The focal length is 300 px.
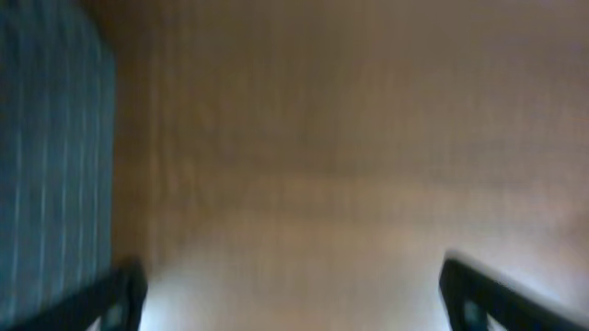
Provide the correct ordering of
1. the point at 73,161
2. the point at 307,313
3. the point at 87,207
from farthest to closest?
the point at 307,313 → the point at 87,207 → the point at 73,161

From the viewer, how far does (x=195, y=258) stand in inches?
12.88

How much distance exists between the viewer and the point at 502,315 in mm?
66

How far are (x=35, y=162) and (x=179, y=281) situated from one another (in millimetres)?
181

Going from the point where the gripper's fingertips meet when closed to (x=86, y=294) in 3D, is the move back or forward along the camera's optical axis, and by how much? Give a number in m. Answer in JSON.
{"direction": "back", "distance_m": 0.025}

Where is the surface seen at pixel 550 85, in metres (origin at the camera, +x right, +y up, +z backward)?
(0.282, 0.090, -0.327)

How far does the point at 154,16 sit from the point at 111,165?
0.180m

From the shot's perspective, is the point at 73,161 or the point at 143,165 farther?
the point at 143,165

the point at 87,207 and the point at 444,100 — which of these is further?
the point at 444,100

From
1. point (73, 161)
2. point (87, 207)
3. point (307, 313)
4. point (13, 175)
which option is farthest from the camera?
point (307, 313)

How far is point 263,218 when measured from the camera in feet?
1.075

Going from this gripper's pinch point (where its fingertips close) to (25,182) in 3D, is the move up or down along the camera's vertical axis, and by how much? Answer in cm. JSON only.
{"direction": "up", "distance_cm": 2.2}

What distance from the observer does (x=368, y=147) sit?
32.9 cm

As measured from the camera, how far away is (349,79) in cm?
33.4

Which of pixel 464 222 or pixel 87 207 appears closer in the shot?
pixel 87 207

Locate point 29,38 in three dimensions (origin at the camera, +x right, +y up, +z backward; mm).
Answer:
(-192, 92, -214)

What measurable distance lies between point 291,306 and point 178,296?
12.4 cm

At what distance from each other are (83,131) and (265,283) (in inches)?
9.25

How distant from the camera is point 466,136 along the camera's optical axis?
1.071 feet

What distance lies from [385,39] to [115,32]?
31.2 centimetres

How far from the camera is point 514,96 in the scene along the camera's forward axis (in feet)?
1.075

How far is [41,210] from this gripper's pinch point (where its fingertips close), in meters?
0.230

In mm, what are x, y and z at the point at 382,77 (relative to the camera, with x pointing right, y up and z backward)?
(96, 99, -333)

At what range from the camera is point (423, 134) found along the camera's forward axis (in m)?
0.328

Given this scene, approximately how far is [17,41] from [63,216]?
137 mm

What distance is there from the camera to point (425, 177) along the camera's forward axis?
0.325 metres

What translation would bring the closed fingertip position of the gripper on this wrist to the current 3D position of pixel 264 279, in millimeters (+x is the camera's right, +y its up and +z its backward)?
(-33, -90, -229)
